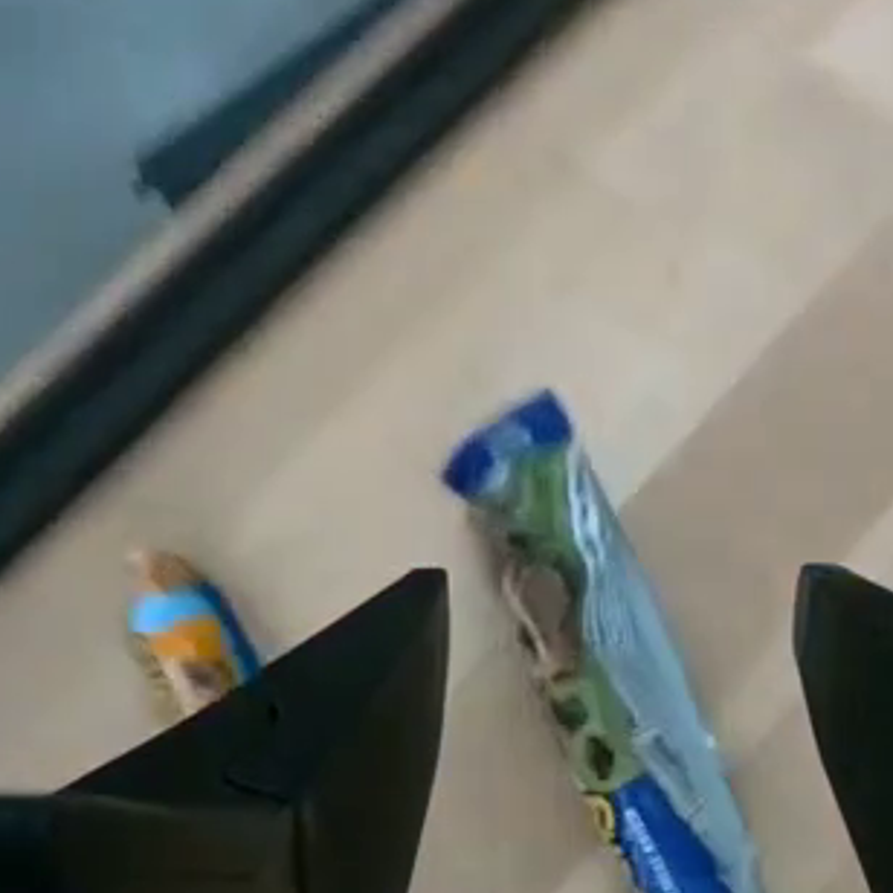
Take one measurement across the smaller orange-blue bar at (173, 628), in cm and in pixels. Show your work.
True span ~ 2.2 cm
Edges: (137, 648), (228, 598)
Apparent span = sqrt((228 - 137)**2 + (648 - 598)**2) = 104 px
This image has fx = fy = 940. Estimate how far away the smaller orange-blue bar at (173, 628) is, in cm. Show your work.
Distance = focal length * true span / apparent span = 940 * 2.2 / 104 = 19.9 cm
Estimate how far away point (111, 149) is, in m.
1.143
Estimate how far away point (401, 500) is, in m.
0.236
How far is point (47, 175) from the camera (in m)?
1.135
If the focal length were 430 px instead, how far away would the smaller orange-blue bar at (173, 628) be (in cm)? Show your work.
Distance = focal length * true span / apparent span = 430 * 2.2 / 104 = 9.1 cm
